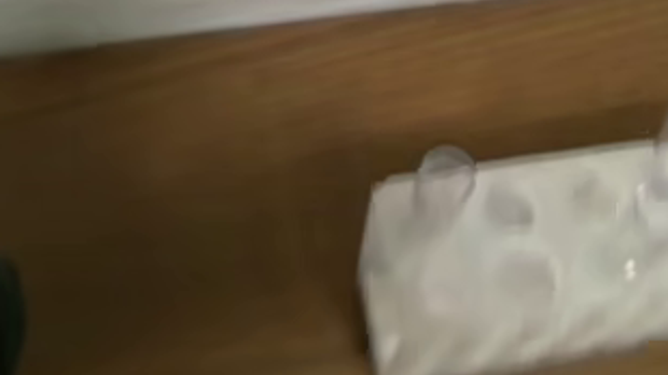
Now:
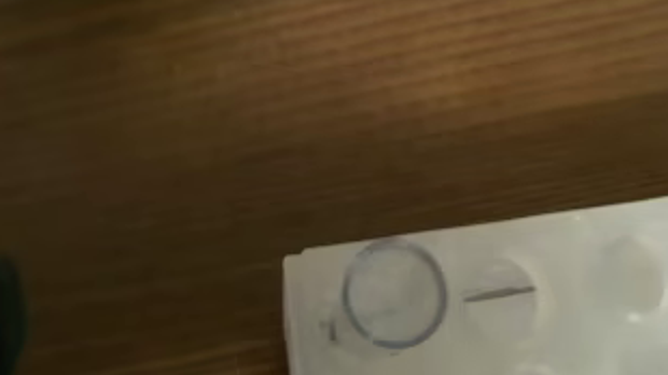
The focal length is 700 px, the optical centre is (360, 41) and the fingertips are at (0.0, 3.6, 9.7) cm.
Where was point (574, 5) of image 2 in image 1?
[563, 38]
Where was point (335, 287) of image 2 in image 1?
[406, 191]
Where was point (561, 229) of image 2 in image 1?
[546, 172]
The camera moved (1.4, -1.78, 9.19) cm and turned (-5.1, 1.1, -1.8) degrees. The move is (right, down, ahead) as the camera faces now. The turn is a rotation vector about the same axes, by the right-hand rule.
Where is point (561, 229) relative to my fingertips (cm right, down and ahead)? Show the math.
Match in image 1: (546, 172)
Lens distortion: small
Corrected for the turn = (546, 172) rotated by (5.1, -1.1, 1.8) degrees = (526, 113)
Shift in y = 113 - 229 = -116 px
Pixels from centre = 113 - 41 = 72 px
Depth = (focal length × move down - pixels from centre × move ahead) / shift = (700 × (-1.78) - 72 × 9.19) / (-116) = (-1246 - 661.68) / (-116) = -1907.68 / (-116) = 16.4 cm
Right of the camera = (x - centre x) × depth / focal length = (561 - 360) × 16.4 / 700 = 4.7 cm
Down from the camera = (y - centre y) × depth / focal length = (229 - 41) × 16.4 / 700 = 4.4 cm
Offset = (right, down, depth) - fingertips = (4.7, 4.4, 16.4) - (0.0, 3.6, 9.7) = (4.7, 0.8, 6.7) cm
Would the fingertips close on that exact spot? no
